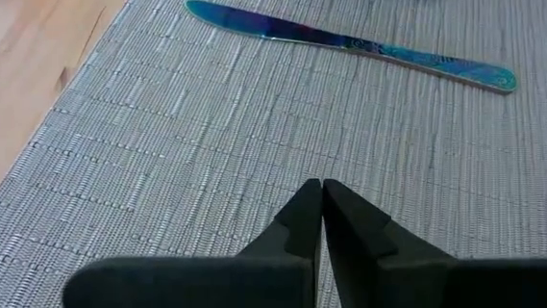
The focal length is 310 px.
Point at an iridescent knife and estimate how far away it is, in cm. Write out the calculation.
Pixel: (482, 75)
Edges: (187, 7), (515, 83)
Apparent size = √((515 − 187)² + (83 − 7)²) = 337 px
Real size ≈ 23.9 cm
Distance = focal length × real size / apparent size = 310 × 23.9 / 337 = 22.0 cm
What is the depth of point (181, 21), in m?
0.22
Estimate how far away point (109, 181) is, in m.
0.17
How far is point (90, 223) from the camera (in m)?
0.16
